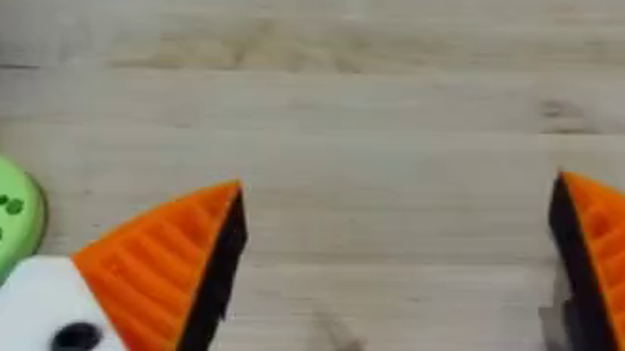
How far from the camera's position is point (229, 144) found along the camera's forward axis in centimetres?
44.9

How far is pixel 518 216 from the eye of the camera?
16.34 inches

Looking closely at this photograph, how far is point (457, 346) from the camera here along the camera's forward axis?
15.05 inches

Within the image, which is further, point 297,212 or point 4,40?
point 4,40

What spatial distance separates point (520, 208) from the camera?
0.42m

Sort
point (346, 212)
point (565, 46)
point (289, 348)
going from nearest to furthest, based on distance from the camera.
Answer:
point (289, 348) → point (346, 212) → point (565, 46)

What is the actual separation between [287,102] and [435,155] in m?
0.10

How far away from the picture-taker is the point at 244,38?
48.8 centimetres

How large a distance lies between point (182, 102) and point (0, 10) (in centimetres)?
15.7

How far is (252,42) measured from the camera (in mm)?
485

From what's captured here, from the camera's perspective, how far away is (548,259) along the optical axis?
1.318 ft

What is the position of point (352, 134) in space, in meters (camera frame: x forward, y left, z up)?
(0.448, -0.026, 0.026)

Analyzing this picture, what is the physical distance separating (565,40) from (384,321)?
0.24 m

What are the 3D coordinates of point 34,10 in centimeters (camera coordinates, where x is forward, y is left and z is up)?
(50.7, 19.5, 11.8)

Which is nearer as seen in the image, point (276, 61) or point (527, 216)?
point (527, 216)

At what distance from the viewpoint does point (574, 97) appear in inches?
17.79

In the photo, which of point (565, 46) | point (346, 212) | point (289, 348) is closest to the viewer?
point (289, 348)

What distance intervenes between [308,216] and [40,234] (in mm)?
156

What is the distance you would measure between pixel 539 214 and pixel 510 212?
1.7 cm

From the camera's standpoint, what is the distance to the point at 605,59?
46.4cm

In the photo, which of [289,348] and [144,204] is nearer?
[289,348]

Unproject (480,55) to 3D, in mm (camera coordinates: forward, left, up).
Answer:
(471, -117, 84)

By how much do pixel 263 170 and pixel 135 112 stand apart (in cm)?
9.6
